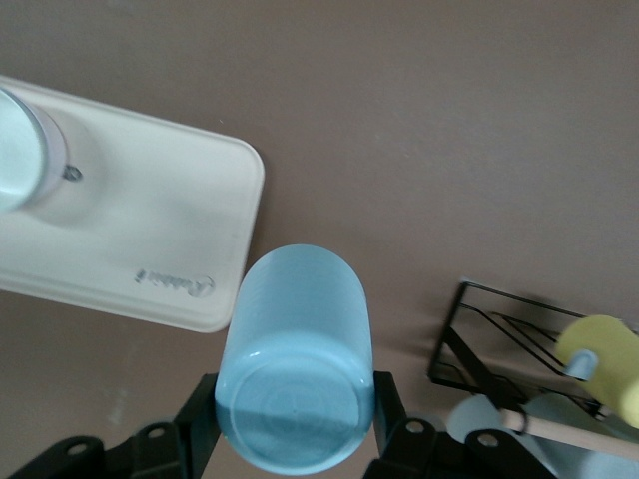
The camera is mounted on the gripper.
light blue cup pixel:
x=297, y=370
